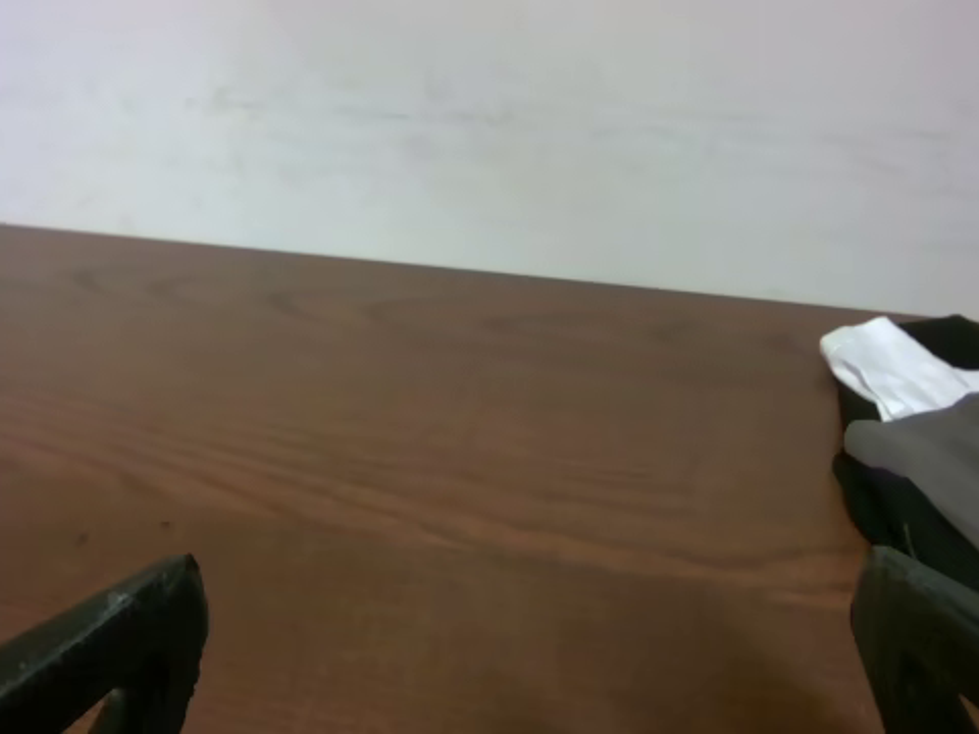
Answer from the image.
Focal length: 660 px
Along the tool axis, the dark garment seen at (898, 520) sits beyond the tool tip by 7.3 inches.
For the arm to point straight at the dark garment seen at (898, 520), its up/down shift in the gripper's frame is 5.0 inches down.
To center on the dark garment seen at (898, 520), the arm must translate right.
